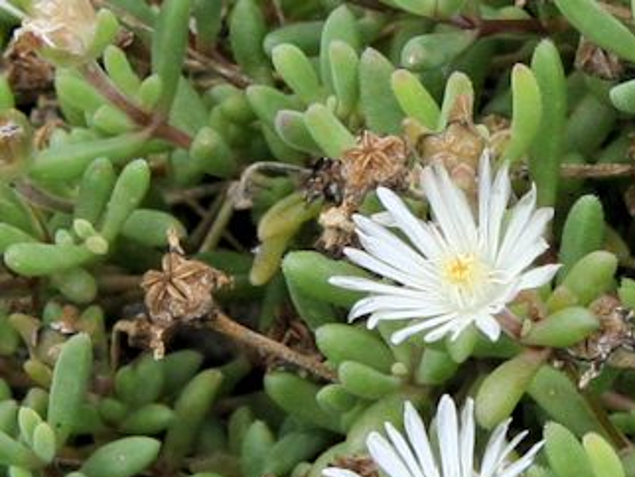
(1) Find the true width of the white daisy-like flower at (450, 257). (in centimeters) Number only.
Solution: 2.0
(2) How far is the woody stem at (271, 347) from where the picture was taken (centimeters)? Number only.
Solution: 25.0
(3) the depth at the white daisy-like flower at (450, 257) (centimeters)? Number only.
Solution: 23.0
